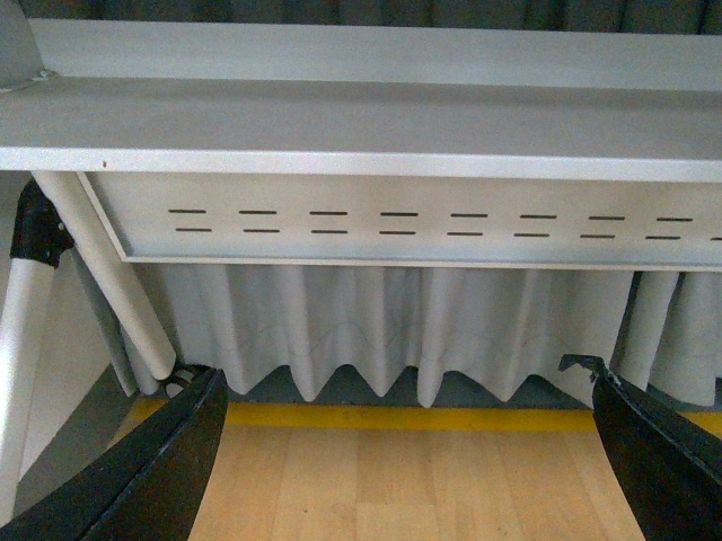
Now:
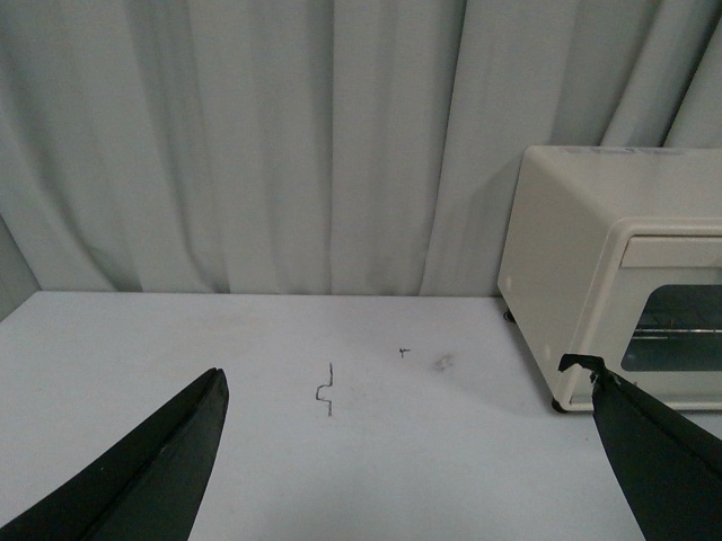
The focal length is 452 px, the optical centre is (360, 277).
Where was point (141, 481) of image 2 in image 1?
on the gripper
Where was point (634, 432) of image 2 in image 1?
on the gripper
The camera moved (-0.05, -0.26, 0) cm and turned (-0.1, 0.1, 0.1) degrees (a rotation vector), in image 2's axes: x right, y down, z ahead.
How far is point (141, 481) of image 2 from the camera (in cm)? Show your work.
Match in image 1: it moves with the camera, so can't triangulate
Depth by eye ≈ 6.8 cm
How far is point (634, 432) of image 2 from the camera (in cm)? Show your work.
Match in image 1: it moves with the camera, so can't triangulate
Depth by eye ≈ 8.5 cm
